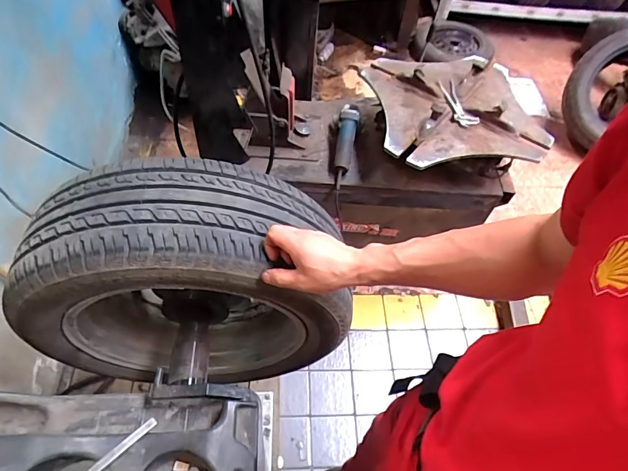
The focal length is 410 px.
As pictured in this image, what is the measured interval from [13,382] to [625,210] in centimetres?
141.5

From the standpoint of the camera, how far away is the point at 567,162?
84.33 inches

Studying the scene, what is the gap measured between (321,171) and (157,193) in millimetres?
816

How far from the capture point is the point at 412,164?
115.4 centimetres

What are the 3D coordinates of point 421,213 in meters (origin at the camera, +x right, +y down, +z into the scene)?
(0.352, -0.073, 1.340)

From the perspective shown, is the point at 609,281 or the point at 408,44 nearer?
the point at 609,281

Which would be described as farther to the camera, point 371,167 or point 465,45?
point 465,45

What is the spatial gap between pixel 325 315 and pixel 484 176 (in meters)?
0.833

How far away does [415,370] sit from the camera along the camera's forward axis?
4.960 feet

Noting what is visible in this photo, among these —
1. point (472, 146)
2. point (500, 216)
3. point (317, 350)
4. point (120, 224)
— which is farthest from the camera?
point (500, 216)

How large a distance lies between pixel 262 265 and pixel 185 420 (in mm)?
244

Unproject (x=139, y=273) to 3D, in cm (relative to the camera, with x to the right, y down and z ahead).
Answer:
(-23.5, 5.2, 55.1)

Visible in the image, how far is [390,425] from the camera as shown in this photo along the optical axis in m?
0.613

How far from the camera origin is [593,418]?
0.693 feet

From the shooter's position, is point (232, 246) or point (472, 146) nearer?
point (232, 246)

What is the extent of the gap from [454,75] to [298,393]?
48.63 inches

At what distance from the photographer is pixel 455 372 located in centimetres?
44.8

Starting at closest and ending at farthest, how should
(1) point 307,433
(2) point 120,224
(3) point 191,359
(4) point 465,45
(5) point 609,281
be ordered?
(5) point 609,281 → (2) point 120,224 → (3) point 191,359 → (1) point 307,433 → (4) point 465,45

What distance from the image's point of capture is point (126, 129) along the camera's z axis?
2091 mm

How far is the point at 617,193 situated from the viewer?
25.7cm

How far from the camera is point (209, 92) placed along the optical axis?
1.070 m

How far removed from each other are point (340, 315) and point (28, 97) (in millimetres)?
1510

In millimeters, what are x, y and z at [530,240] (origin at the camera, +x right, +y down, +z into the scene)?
(244, 5, 459)
